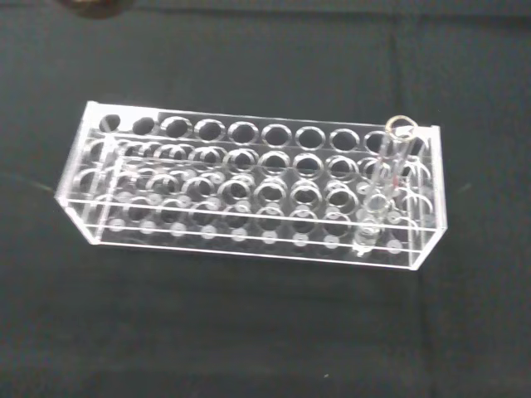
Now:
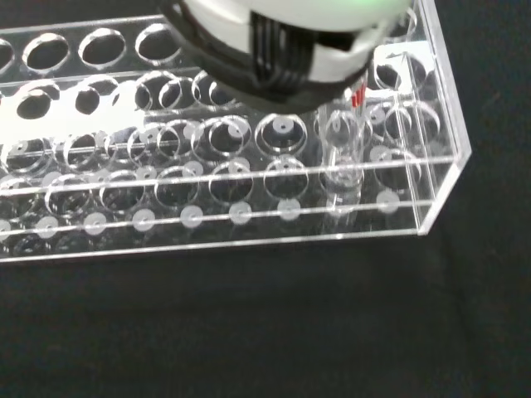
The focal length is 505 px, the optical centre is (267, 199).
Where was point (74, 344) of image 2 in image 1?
[187, 304]
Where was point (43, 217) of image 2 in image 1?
[176, 222]
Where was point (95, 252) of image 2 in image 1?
[203, 249]
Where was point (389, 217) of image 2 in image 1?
[393, 257]
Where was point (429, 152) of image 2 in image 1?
[423, 223]
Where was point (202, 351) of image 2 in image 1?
[266, 321]
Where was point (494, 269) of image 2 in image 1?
[453, 299]
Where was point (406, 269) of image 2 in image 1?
[399, 290]
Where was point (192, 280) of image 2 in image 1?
[263, 277]
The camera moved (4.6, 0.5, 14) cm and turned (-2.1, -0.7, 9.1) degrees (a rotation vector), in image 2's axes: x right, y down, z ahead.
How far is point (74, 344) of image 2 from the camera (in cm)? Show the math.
In image 1: (187, 304)
Lens distortion: small
Corrected for the turn = (187, 304) rotated by (2.1, 0.7, -9.1) degrees = (210, 295)
Parallax in x = 210 - 74 = 136 px
Pixels from centre = 210 - 267 = -57 px
Depth = (focal length * move right - pixels from centre * move ahead) / parallax = (505 * 4.6 - (-57) * 14) / 136 = (2323 - (-798)) / 136 = 3121 / 136 = 22.9 cm
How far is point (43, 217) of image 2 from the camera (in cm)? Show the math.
In image 1: (176, 222)
Lens distortion: small
Corrected for the turn = (176, 222) rotated by (2.1, 0.7, -9.1) degrees = (186, 217)
Parallax in x = 186 - 43 = 143 px
Pixels from centre = 186 - 267 = -81 px
Depth = (focal length * move right - pixels from centre * move ahead) / parallax = (505 * 4.6 - (-81) * 14) / 143 = (2323 - (-1134)) / 143 = 3457 / 143 = 24.2 cm
